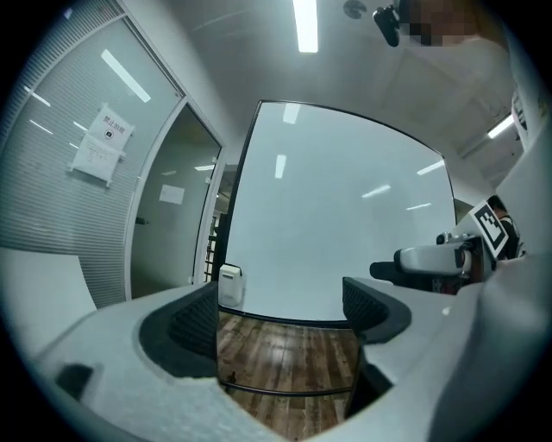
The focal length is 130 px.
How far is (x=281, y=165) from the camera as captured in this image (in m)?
0.426

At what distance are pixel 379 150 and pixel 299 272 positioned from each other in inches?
22.41

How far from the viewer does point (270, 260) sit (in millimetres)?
385

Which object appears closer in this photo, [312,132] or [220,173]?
[312,132]

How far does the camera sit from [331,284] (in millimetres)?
365

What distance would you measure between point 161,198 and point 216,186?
30.83 inches

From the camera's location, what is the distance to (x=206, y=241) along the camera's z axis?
5.308 feet

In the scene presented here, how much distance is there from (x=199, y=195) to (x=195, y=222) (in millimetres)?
347

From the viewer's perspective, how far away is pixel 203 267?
160.4cm

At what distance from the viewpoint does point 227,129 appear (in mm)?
1587

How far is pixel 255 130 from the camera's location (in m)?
0.449

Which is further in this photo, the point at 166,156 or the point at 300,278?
the point at 166,156

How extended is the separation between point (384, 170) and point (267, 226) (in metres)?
0.496

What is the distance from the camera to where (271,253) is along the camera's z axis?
38.8cm

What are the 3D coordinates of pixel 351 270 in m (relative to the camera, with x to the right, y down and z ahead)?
(0.236, 0.162, 0.368)

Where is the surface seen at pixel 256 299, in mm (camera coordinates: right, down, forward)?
(-65, 249, 366)

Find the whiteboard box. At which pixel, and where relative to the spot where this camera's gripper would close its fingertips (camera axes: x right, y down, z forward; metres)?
(230, 286), offset (-0.131, 0.121, 0.201)
